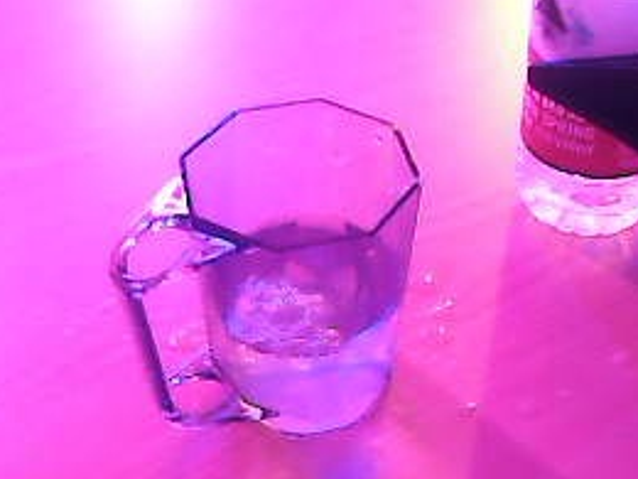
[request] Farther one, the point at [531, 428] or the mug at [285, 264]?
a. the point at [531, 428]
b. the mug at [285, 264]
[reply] a
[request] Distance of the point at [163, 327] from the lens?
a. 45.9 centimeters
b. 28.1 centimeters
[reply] a
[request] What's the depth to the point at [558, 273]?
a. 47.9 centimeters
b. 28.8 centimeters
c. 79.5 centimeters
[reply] a
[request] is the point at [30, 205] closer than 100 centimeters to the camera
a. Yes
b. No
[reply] a
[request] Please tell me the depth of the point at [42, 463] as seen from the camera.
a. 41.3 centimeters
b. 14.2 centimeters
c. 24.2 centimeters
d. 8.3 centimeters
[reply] a
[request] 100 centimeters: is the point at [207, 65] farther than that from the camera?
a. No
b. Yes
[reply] a
